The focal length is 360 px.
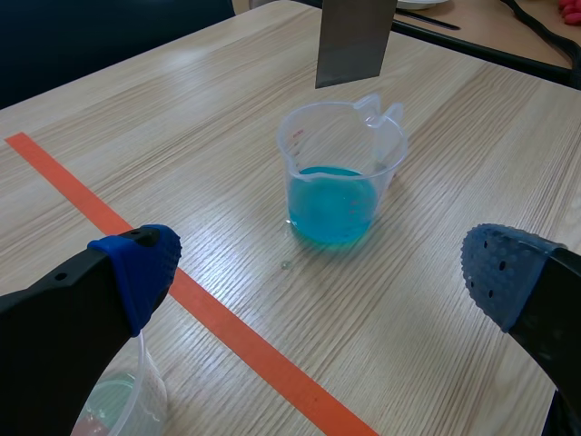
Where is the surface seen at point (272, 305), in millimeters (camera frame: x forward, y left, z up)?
(266, 15, -60)

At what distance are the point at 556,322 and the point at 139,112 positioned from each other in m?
0.450

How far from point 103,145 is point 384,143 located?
0.295m

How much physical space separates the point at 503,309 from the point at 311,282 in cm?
19.2

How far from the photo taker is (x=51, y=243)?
29.7 cm

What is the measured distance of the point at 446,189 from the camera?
1.141 ft

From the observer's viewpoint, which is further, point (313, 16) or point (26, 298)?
point (313, 16)

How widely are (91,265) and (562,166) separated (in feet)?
1.470

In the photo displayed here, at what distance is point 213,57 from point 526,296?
533 mm

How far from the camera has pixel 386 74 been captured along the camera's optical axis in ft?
1.619

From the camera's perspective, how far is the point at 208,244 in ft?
0.986

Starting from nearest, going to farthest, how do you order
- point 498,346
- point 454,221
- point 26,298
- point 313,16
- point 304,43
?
point 26,298 → point 498,346 → point 454,221 → point 304,43 → point 313,16

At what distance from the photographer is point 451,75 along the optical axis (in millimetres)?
494

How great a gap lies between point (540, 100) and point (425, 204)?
273 millimetres

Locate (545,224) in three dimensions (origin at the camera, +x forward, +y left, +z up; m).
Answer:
(0.321, -0.229, 0.000)

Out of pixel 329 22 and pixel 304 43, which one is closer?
pixel 329 22

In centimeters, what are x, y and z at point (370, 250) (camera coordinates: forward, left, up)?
(30.0, -6.5, -2.1)

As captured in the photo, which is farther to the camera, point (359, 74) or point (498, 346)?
point (498, 346)

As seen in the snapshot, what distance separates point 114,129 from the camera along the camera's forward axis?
0.401 meters

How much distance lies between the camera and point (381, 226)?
1.037ft

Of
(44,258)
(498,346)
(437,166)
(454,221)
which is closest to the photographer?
(498,346)

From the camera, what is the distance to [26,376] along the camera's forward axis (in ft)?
0.211

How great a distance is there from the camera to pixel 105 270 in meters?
0.083
